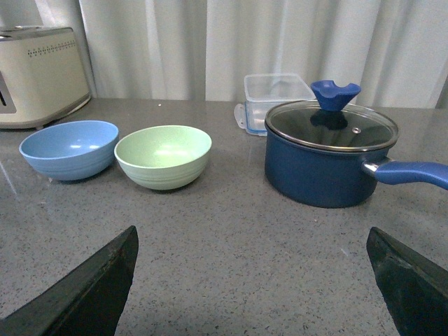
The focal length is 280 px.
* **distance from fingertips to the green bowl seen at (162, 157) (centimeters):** 35.6
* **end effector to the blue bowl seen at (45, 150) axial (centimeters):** 30.4
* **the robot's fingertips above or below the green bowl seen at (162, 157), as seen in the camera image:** below
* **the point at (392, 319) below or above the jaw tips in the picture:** below
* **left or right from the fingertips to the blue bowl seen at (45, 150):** left
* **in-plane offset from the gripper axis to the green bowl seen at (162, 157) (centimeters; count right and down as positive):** (-10.6, 13.1)
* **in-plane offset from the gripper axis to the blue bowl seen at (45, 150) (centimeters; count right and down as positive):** (-28.1, 11.3)
